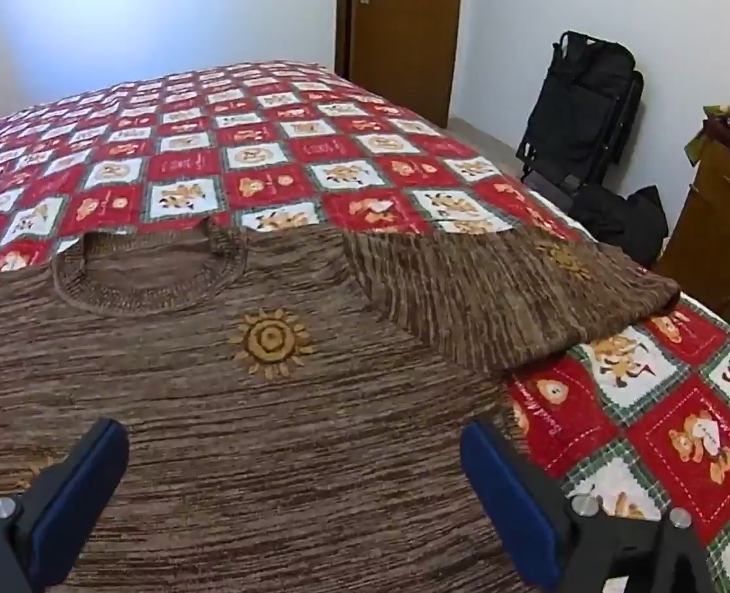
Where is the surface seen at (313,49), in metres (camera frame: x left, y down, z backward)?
(0.242, -1.462, -2.022)

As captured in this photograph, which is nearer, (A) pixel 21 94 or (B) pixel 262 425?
(B) pixel 262 425

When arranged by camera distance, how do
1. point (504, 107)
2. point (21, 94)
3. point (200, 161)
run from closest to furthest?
point (200, 161)
point (21, 94)
point (504, 107)

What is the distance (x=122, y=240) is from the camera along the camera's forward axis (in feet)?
0.937

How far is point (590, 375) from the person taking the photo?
22.2 centimetres

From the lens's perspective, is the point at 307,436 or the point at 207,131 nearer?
the point at 307,436

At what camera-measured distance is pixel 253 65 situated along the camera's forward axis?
0.980 metres

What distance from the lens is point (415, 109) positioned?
248.9 centimetres

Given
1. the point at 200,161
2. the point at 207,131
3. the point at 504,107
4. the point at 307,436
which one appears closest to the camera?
the point at 307,436

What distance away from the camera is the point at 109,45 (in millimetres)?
1443

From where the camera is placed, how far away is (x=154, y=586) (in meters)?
0.117

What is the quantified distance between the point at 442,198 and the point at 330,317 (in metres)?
0.226

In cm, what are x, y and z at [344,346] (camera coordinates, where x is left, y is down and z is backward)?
(1.2, 2.9, -23.0)

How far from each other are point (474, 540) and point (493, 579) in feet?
0.072

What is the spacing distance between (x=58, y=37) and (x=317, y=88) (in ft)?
5.747

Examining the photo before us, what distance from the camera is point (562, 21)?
5.055 ft

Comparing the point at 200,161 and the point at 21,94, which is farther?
the point at 21,94

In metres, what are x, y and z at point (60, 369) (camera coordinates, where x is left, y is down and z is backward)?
(0.176, 0.043, -0.181)

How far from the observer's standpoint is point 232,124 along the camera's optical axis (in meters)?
0.547

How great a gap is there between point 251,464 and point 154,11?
2.256 m

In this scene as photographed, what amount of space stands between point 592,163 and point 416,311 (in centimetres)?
175.6

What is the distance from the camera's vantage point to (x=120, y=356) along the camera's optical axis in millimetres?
196

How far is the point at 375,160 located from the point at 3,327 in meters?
0.423
